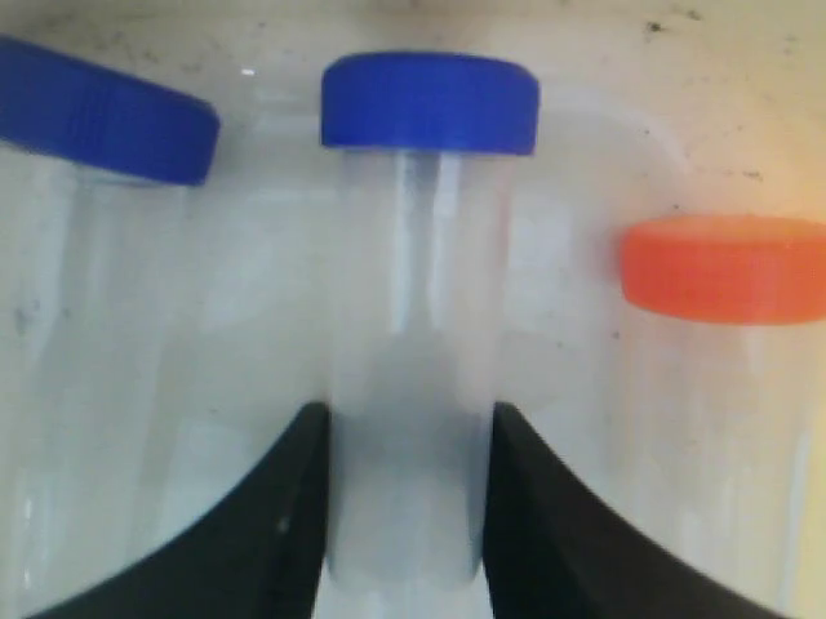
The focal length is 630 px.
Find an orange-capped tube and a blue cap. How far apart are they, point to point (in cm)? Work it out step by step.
Orange-capped tube: at (724, 347), depth ~ 11.9 cm
Blue cap: at (75, 110), depth ~ 8.5 cm
Offset in the image plane ~ 10.9 cm
Depth offset = 11.9 - 8.5 = 3.4 cm
Total distance = sqrt(offset in the image plane**2 + depth offset**2) = sqrt(10.9**2 + 3.4**2) = 11.4 cm
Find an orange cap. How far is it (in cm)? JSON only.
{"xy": [732, 270], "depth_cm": 9.9}
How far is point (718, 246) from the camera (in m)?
0.099
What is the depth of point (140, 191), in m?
0.113
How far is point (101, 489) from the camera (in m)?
0.122
